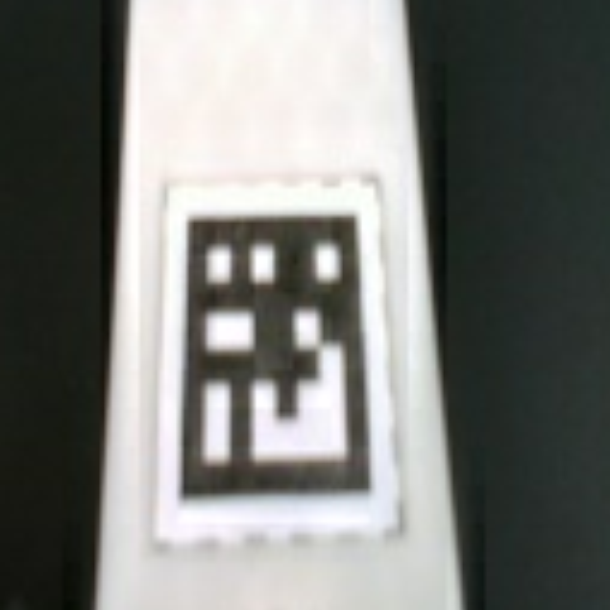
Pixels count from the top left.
1. When you look at this photo, can you tell me which of the two, the surface at 386,127 or the surface at 559,578, is positioned farther away from the camera that took it?
the surface at 559,578
2. When you look at this photo, can you tell me which of the two, the surface at 319,180 or the surface at 12,136, is positioned farther away from the camera that took it?
the surface at 12,136
3. If you measured straight from the surface at 12,136 to the surface at 559,578 with a ruler, what would you get?
roughly 9.9 cm
4. Can you tell how far the surface at 208,314 is from the camera?
roughly 8.2 cm
5. Report the depth value at the surface at 319,338.
roughly 8.2 cm
